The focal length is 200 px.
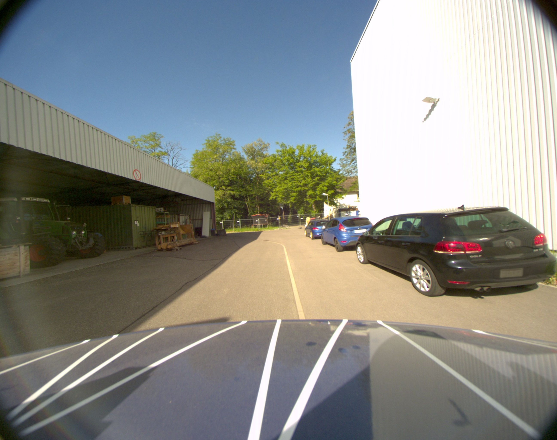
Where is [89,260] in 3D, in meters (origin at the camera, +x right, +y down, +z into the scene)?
(-9.16, 1.85, 9.44)

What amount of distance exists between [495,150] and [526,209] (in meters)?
2.03

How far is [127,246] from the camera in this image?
12.2 metres

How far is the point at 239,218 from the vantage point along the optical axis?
34071 mm

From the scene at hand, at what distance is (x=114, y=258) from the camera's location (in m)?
9.91

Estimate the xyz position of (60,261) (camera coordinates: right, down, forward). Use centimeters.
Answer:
(-876, 156, 783)

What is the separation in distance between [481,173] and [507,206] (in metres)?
1.36

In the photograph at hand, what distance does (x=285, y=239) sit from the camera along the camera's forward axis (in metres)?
16.5

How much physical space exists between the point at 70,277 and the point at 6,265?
4.67ft

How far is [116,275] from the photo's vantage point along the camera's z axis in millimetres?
6631

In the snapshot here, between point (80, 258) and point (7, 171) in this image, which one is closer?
point (80, 258)

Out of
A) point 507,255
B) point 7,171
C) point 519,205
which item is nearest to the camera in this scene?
point 507,255

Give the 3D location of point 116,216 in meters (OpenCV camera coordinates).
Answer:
(-10.12, -0.33, 12.16)

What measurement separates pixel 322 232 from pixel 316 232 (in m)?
2.60

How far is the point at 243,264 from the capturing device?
759 centimetres

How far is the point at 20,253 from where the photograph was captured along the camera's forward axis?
6081 millimetres

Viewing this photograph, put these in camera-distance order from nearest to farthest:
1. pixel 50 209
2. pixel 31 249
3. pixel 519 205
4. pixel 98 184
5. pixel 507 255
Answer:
pixel 507 255
pixel 519 205
pixel 31 249
pixel 50 209
pixel 98 184

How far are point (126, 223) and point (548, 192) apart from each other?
705 inches

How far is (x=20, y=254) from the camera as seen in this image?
20.0ft

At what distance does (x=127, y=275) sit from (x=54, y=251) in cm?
389

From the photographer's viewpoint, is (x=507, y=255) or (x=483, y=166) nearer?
(x=507, y=255)

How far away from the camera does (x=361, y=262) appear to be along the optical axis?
5912 mm
